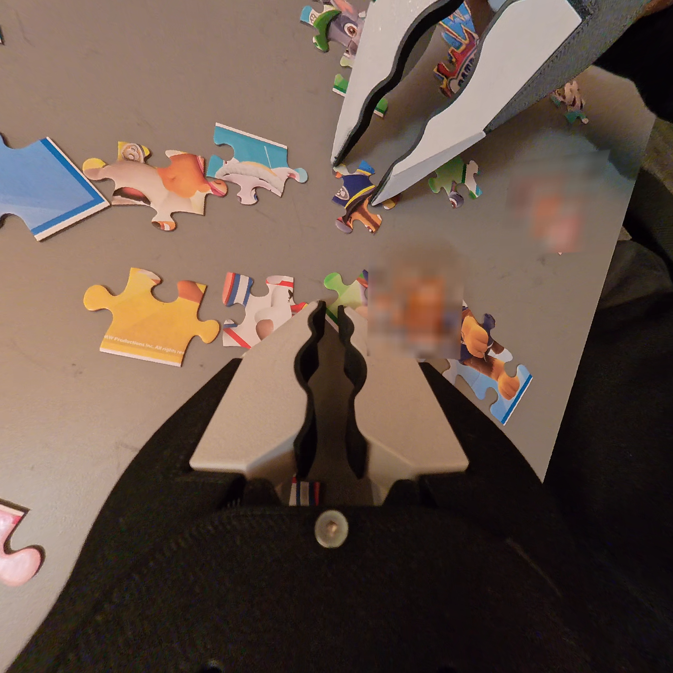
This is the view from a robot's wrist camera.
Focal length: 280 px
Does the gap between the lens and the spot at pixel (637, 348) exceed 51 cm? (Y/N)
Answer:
N.
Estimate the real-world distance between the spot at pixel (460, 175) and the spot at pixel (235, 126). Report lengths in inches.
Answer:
6.0 in.
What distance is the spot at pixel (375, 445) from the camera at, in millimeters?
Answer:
69 mm.
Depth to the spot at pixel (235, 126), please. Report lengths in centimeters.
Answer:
15.5 cm.
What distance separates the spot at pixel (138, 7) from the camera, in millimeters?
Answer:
149 mm.
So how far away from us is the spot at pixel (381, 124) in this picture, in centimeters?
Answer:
18.8 cm.
